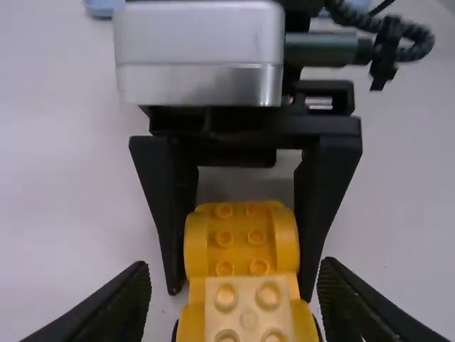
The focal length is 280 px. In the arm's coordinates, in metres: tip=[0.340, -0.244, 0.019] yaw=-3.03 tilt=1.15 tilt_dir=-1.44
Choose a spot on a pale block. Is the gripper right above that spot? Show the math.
Pale block: pixel (248, 316)
Where the gripper would land: (237, 287)
Error right in the picture ≈ 0.004 m
Error up in the picture ≈ -0.010 m
Picture right, in the arm's axes = (cos(yaw), sin(yaw)) = (cos(-3.03), sin(-3.03)) = (-0.994, -0.111)
Picture up, in the arm's axes = (-sin(yaw), cos(yaw)) = (0.111, -0.994)
Move = error right × picture right + error up × picture up = 0.004 × (-0.994, -0.111) + (-0.010) × (0.111, -0.994) = (-0.005, 0.009) m
Target = tip + move = (0.340, -0.244) + (-0.005, 0.009) = (0.335, -0.235) m
Length of the move = √((-0.005)² + 0.009²) = 0.010 m
Lined up (within 0.02 m)? 0.010 < 0.02, so yes
